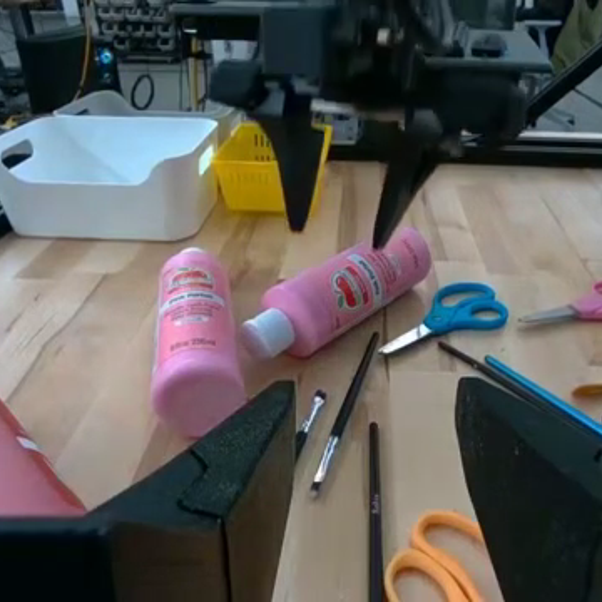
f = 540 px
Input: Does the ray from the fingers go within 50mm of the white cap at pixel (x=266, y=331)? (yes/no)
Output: No
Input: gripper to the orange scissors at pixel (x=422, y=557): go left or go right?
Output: Right
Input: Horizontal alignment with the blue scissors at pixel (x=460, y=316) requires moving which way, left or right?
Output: Right
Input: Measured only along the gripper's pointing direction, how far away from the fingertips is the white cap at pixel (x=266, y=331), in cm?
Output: 20.5cm
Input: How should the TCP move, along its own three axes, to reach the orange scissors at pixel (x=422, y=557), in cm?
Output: Right: 3.0cm; down: 12.7cm; forward: 8.6cm
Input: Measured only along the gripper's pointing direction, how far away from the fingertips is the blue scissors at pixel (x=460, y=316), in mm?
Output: 271mm
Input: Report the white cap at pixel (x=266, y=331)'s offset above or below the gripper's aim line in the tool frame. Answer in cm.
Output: Down: 7.0cm
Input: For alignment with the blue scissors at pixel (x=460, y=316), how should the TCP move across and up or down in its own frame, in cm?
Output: Right: 8.4cm; down: 8.6cm
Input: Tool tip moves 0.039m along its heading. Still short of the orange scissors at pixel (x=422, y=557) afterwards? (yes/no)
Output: Yes
